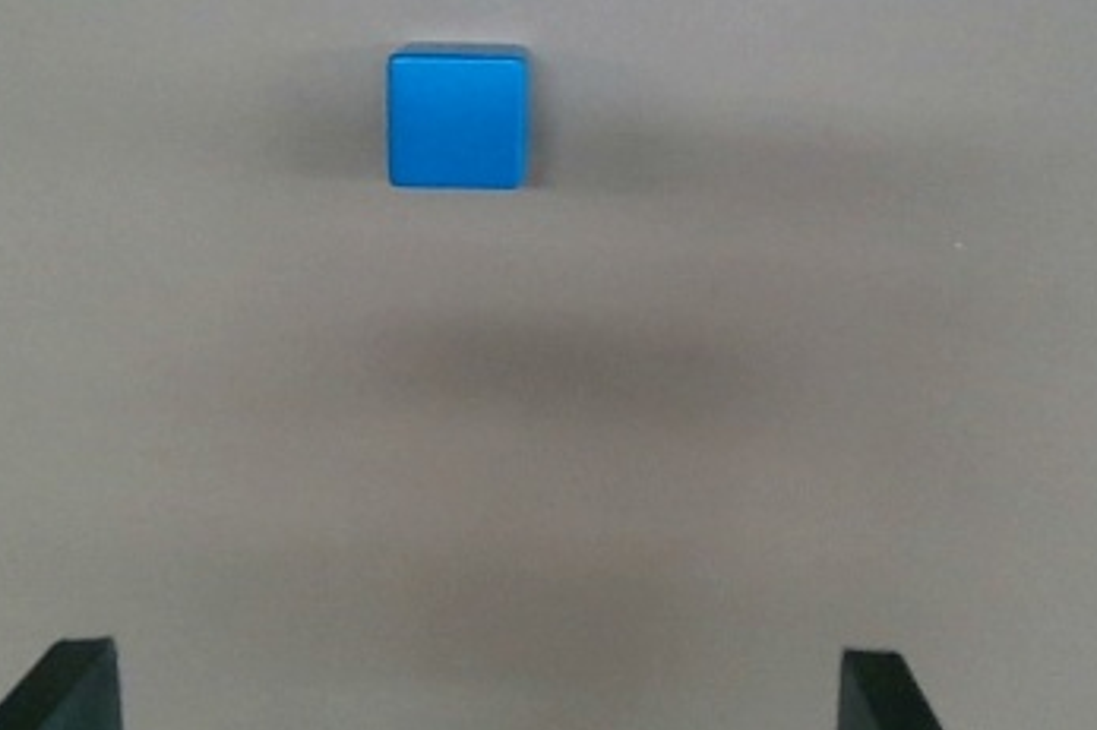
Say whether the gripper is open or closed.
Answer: The gripper is open, with its two fingers spread wide apart.
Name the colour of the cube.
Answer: Bright blue
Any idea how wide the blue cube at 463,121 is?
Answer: 2.1 inches
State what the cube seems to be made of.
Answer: Smooth plastic or painted material
